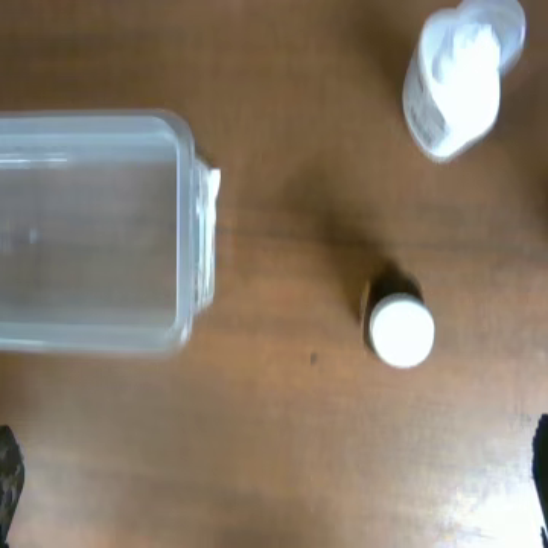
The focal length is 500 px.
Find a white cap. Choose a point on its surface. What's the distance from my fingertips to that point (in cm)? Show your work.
Where the fingertips would meet: pixel (256, 453), depth: about 9.5 cm
White cap: pixel (402, 320), depth: about 24.1 cm
Forward = object depth - fingertip depth = 24.1 - 9.5 = 14.6 cm
Right of the fingertips: about 7.1 cm
Down from the fingertips: about -1.1 cm
Distance = sqrt(forward^2 + right^2 + down^2) = sqrt(14.6^2 + 7.1^2 + (-1.1)^2) = 16.3 cm
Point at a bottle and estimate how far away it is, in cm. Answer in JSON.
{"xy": [472, 35], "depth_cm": 21.6}
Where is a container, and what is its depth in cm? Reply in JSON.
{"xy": [6, 233], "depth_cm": 39.8}
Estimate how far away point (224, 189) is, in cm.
36.5
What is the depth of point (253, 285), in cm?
36.7
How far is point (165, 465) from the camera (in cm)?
39.0
